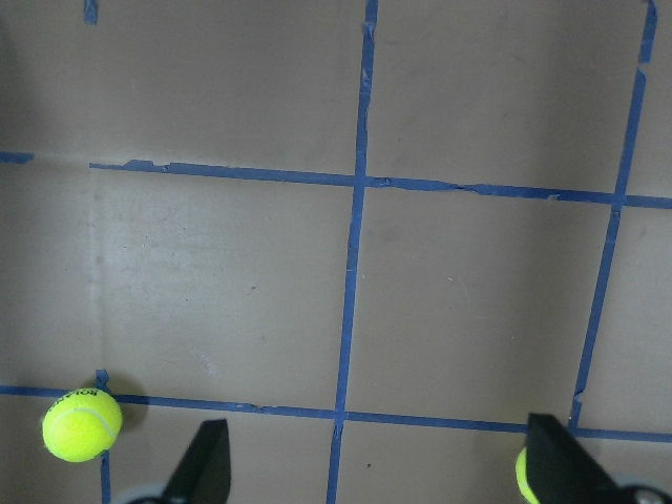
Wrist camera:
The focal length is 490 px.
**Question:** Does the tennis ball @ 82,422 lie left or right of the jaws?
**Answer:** Left

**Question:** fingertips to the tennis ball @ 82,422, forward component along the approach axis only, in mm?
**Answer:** 273 mm

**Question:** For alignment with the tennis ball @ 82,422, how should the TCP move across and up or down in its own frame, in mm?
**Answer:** Left by 247 mm, then down by 130 mm

